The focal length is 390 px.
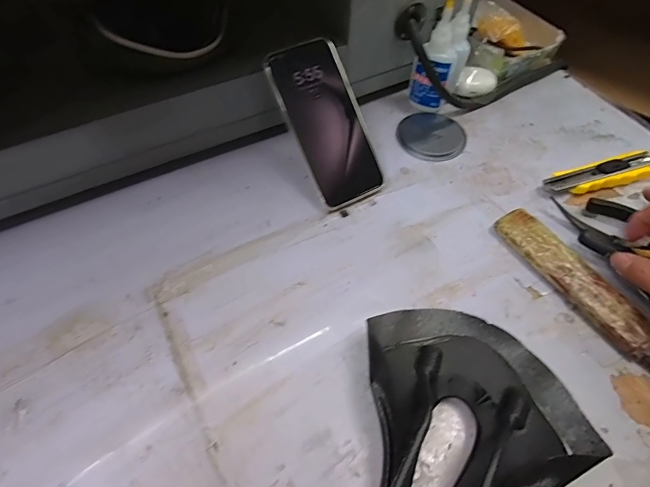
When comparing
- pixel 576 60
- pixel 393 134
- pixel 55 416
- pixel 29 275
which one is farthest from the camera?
pixel 576 60

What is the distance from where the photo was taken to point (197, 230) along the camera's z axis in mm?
397

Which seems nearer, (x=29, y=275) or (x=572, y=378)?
(x=572, y=378)

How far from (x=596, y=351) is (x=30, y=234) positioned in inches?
20.77

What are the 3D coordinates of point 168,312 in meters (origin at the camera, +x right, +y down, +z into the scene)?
(-0.137, 0.061, 0.345)

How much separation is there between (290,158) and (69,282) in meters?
0.249

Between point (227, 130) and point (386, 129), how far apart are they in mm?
190

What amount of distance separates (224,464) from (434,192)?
322 millimetres

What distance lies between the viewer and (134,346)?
32.8 centimetres

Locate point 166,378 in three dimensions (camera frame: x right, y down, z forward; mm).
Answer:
(-127, 108, 314)

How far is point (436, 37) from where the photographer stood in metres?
0.433

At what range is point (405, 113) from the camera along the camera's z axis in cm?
50.0

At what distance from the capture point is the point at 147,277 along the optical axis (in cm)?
36.4

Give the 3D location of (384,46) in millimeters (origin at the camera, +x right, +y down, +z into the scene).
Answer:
(67, -222, 441)

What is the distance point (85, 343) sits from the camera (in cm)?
32.9

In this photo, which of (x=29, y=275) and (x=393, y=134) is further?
(x=393, y=134)

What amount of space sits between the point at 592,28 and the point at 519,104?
0.642 meters

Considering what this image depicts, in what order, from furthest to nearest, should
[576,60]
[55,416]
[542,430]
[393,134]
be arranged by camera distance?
[576,60] → [393,134] → [55,416] → [542,430]

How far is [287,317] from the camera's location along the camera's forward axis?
34.4 centimetres

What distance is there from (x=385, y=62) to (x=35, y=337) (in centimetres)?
44.8

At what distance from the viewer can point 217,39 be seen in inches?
16.14

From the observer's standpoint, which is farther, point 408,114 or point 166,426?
point 408,114

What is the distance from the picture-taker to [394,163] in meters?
0.447
